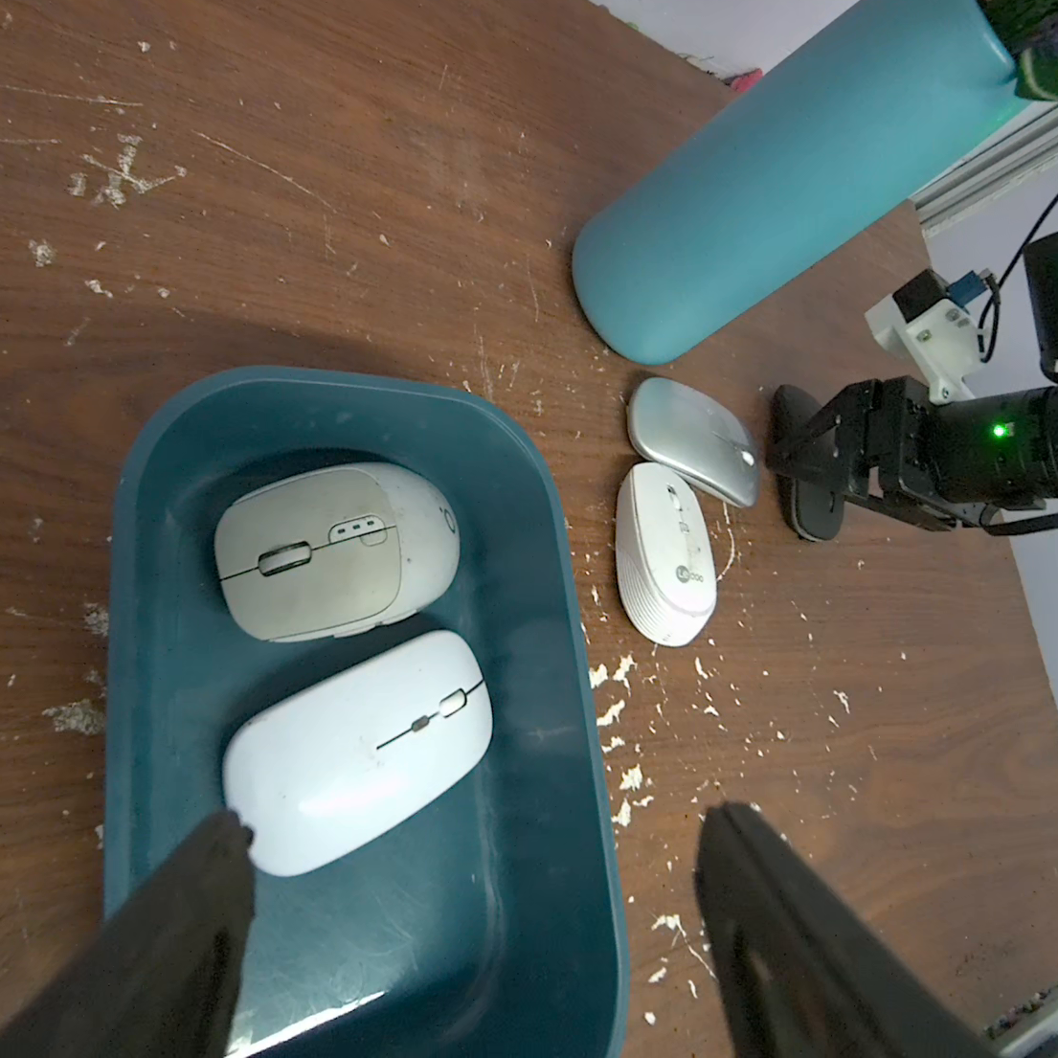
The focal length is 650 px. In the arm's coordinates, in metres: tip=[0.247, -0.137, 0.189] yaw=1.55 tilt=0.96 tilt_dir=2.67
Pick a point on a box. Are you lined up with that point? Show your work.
Box: pixel (533, 904)
Going straight down, the gripper lands at: (220, 783)
Offset right in the picture ≈ 0.124 m
Offset up in the picture ≈ -0.045 m
Picture right, in the arm's axes = (cos(yaw), sin(yaw)) = (cos(1.55), sin(1.55)) = (0.021, 1.000)
Picture up, in the arm's axes = (-sin(yaw), cos(yaw)) = (-1.000, 0.021)
Move = offset right × picture right + offset up × picture up = 0.124 × (0.021, 1.000) + (-0.045) × (-1.000, 0.021) = (0.048, 0.123) m
New position = tip + move = (0.247, -0.137) + (0.048, 0.123) = (0.295, -0.014) m
Length of the move = √(0.048² + 0.123²) = 0.132 m
Lined up (within 0.02 m)? 0.132 ≥ 0.02, so no
